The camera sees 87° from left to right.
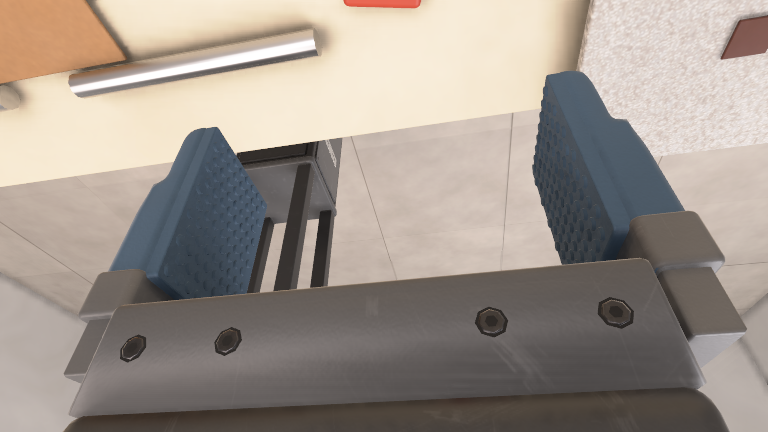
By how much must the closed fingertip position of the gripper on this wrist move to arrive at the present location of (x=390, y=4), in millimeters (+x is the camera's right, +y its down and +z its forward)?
(4, -107, 117)

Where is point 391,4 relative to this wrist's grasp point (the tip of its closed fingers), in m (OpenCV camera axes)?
(0.005, -0.107, 0.117)

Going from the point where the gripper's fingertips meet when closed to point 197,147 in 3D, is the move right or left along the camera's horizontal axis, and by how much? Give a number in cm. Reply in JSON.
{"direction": "left", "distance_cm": 5.3}

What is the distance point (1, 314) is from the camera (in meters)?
1.920

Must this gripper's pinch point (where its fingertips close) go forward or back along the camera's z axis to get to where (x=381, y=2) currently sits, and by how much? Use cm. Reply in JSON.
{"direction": "forward", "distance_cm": 11.6}

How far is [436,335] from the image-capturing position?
0.062 meters

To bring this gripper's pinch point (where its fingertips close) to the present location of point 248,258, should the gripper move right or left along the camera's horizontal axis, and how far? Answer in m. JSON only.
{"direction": "left", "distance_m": 0.044}

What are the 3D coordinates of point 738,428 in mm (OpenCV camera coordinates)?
(1798, 1078, 2056)

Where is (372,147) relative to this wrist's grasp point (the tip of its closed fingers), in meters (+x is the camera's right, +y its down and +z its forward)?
(-0.038, -0.202, 1.193)

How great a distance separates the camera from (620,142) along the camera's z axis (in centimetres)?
8.7

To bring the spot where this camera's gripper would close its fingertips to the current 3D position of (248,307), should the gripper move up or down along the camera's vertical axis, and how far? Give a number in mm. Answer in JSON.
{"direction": "down", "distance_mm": 37}

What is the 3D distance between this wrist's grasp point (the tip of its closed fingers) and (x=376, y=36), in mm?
176

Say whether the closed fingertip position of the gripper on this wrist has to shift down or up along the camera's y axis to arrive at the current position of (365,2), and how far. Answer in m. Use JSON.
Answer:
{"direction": "up", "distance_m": 0.108}

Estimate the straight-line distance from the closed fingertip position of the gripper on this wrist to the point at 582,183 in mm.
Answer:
62

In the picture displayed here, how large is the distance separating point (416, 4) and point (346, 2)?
43 mm

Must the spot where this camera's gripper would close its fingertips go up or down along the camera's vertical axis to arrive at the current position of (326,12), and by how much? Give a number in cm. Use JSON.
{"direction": "up", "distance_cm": 11.0}

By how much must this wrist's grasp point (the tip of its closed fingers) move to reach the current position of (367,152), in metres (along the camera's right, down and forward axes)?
(-0.055, -0.189, 1.210)

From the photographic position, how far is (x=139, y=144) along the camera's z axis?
349mm
